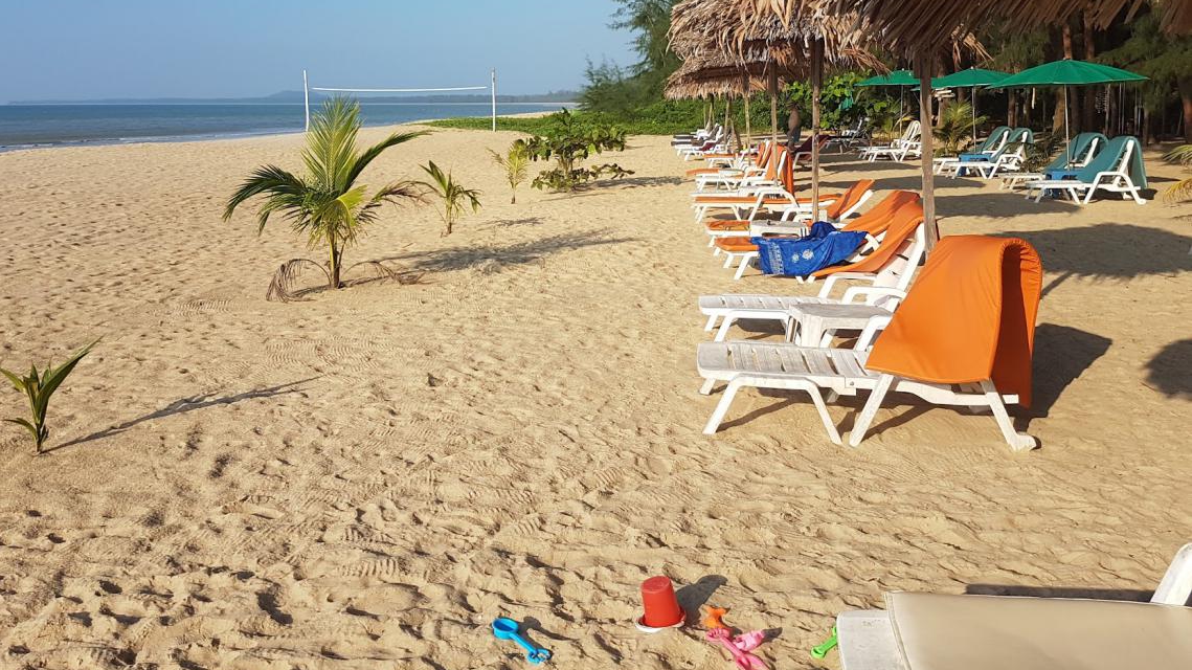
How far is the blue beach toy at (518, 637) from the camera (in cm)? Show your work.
Opposite edges: (493, 619), (548, 661)
Actual span ≈ 19.0 cm
Span in the image = √((548 - 493)² + (661 - 619)²) = 69 px
Focal length ≈ 950 px
Distance = focal length × actual span / span in the image = 950 × 19.0 / 69 = 261.6 cm
